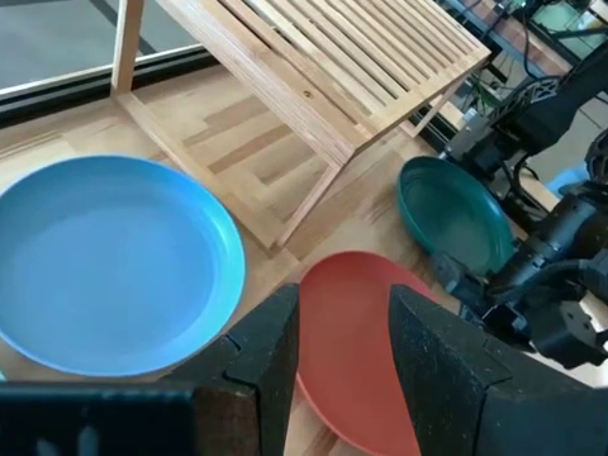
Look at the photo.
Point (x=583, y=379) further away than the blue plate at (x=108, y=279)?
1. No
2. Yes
2.
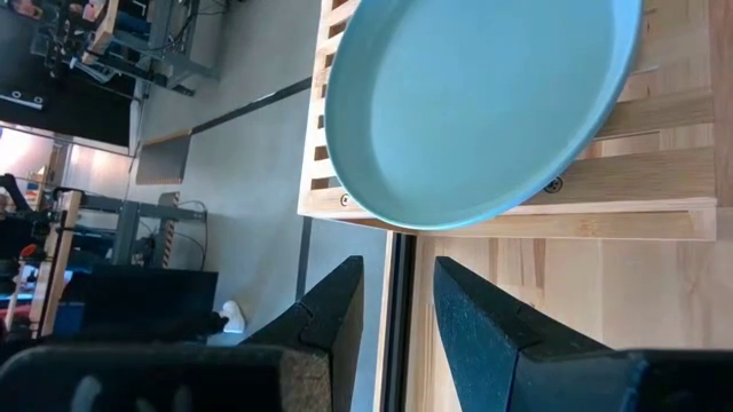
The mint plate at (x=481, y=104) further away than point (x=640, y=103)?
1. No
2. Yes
2.
